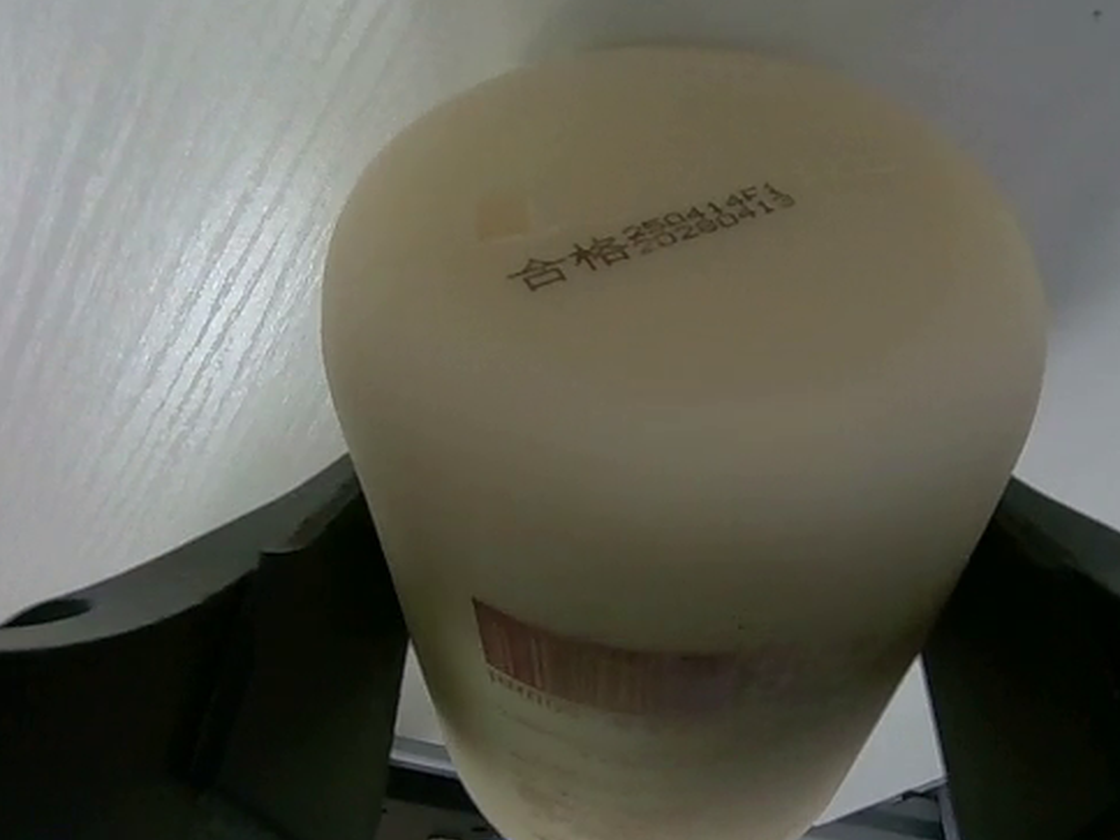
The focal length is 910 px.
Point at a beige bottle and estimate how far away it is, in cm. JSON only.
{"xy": [688, 327], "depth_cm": 8.2}
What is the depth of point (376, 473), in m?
0.087
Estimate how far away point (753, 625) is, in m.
0.084
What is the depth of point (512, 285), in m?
0.084
